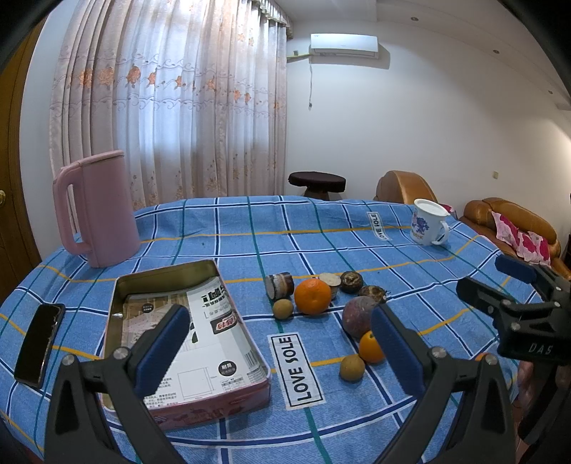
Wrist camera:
### Please tell me the depth of the spot at x=147, y=156 as seen from the camera. [inches] Roughly is fine. Tell me briefly.
Estimated at 37 inches.

### In terms of distance from the camera, by what margin does the spot at x=225, y=232 exceed the spot at x=408, y=266, in inches? Roughly is fine. Tell me briefly.
I'd say 3 inches.

### What's the camera's distance to the spot at x=255, y=327, in inches? Roughly is fine. Tell me briefly.
Estimated at 10 inches.

### Please verify whether the lens is less than 20 inches from the spot at x=235, y=330.
yes

### Compute the depth of the spot at x=256, y=137 in camera coordinates. [inches] Roughly is fine. Tell me briefly.
77 inches, roughly.

### distance camera the spot at x=445, y=202
[inches] Roughly is fine. Tell me briefly.
84 inches.

### Taking depth into account, what's the distance between the spot at x=408, y=266 and the spot at x=256, y=137, in inches? Roughly is fine. Tell me briefly.
Somewhere around 78 inches.

